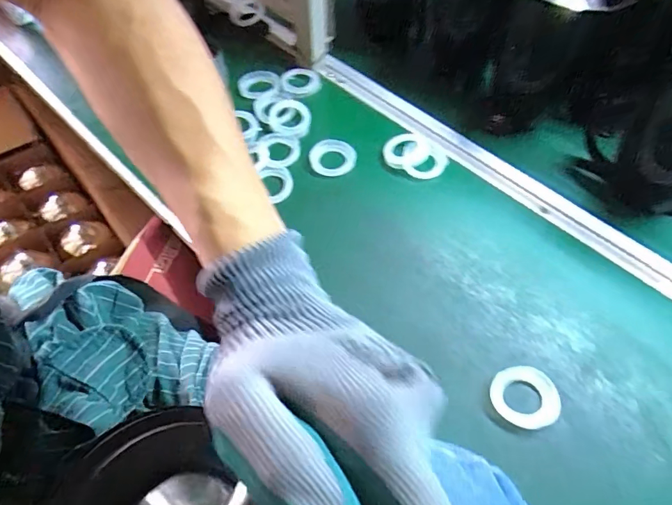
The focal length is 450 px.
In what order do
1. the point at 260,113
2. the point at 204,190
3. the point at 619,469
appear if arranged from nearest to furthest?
the point at 204,190 → the point at 619,469 → the point at 260,113

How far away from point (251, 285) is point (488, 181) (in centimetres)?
48.6

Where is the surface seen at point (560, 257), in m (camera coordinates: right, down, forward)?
(0.272, 0.007, 0.541)

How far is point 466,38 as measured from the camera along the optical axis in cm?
71.1

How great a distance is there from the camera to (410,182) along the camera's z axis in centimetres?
59.1

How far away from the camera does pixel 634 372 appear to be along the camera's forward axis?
0.456 metres

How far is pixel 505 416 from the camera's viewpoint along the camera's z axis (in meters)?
0.432

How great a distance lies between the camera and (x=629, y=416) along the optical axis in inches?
17.10

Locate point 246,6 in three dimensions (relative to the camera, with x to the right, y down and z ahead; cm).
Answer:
(-15.6, -43.1, 78.2)

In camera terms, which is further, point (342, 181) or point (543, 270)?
point (342, 181)

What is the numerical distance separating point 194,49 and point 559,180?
57.4 centimetres

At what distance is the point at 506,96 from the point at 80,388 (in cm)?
61.8

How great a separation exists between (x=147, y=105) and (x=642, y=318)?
1.742ft

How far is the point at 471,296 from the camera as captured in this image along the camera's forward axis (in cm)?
50.3

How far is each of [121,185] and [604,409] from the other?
859 millimetres

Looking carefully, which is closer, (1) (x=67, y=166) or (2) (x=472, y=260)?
(2) (x=472, y=260)

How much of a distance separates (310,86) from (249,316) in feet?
1.859

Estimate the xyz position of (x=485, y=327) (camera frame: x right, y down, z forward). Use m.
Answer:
(0.162, 0.082, 0.484)

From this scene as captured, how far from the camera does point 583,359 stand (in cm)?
46.5

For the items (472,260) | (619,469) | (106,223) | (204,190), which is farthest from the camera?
(106,223)

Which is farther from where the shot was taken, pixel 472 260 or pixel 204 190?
pixel 472 260

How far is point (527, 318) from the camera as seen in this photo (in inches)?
19.35

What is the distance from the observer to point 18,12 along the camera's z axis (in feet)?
2.484
